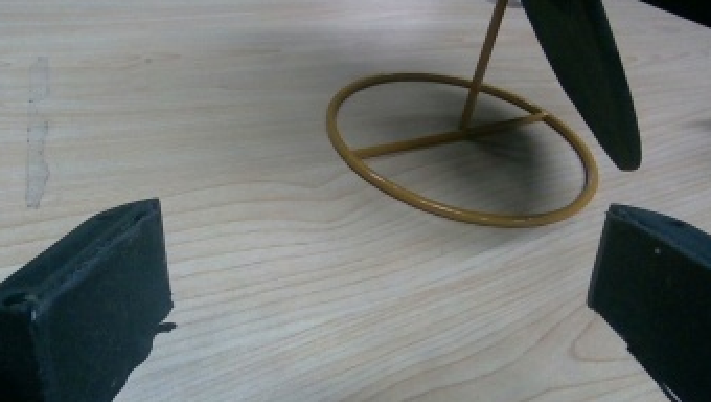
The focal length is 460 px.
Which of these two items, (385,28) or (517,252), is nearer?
(517,252)

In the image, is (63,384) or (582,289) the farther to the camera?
(582,289)

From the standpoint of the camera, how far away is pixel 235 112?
0.864ft

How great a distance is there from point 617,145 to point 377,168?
0.359 ft

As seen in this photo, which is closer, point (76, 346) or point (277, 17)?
point (76, 346)

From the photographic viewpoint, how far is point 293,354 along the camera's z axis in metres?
0.150

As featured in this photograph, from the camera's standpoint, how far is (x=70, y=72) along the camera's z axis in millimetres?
273

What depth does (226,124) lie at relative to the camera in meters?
0.253

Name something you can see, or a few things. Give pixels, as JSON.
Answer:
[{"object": "thin gold wire stand", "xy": [463, 147]}]

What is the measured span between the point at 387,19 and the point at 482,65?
7.89 inches

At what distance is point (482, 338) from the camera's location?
167 mm

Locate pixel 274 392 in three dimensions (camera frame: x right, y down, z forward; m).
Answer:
(-0.025, 0.059, 0.139)

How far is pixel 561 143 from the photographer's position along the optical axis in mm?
291

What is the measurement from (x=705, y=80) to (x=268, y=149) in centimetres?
42.1

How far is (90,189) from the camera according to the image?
196 millimetres

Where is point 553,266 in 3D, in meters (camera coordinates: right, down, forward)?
(0.086, 0.029, 0.202)

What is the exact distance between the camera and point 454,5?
0.505m

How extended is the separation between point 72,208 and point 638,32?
587 millimetres
